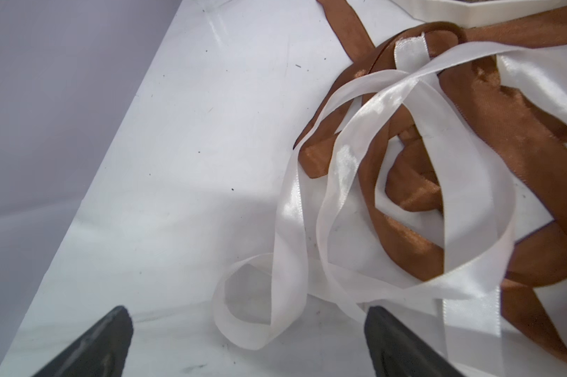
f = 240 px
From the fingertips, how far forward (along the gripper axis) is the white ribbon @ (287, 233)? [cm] 6.4 centimetres.
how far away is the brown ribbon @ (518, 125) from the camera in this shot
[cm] 12.6 centimetres.
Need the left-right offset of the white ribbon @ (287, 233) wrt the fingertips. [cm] Right by 2.4 centimetres.
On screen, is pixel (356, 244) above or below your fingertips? Above.
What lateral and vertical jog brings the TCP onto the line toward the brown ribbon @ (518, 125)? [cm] Right by 14.2 centimetres / up by 5.9 centimetres.
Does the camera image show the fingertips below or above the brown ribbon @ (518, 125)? Below.
